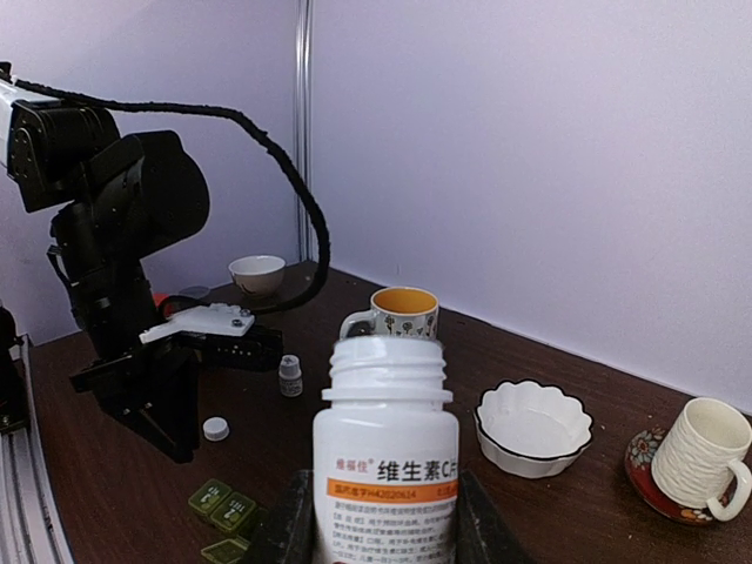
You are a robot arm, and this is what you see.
> Leaving out the nearer of the small white vial located at (290,376) and the orange label located at (346,490) to the camera, is the orange label located at (346,490) the one left?
A: no
B: yes
A
> If a cord tied at the lens exactly reached the small white vial located at (290,376), would it be too short for the orange label located at (346,490)?
A: yes
B: no
B
> Which direction, right or left, would a camera pan that heads toward the white scalloped bowl located at (534,428)?
A: right
B: left
A
